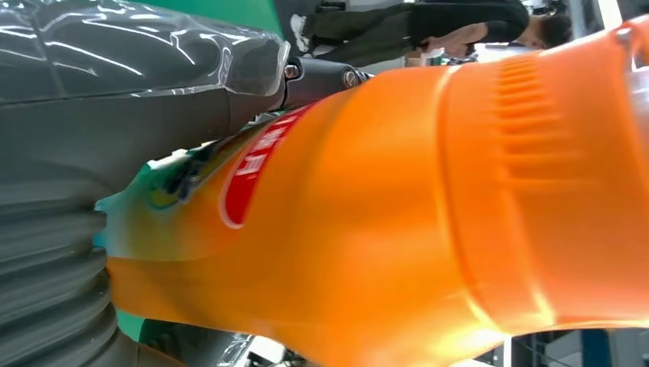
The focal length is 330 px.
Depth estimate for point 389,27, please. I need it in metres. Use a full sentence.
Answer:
The distance from the camera to point 389,27 is 1.63 meters.
